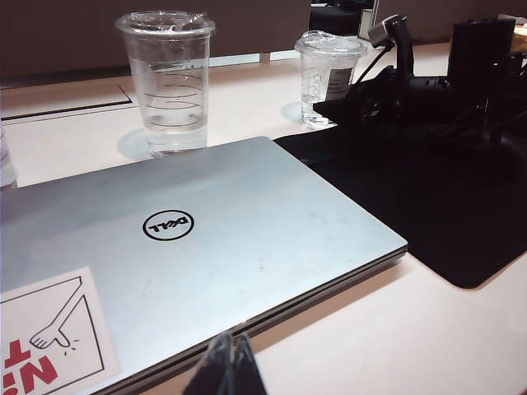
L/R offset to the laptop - left: 0.048 metres
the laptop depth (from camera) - 0.294 metres
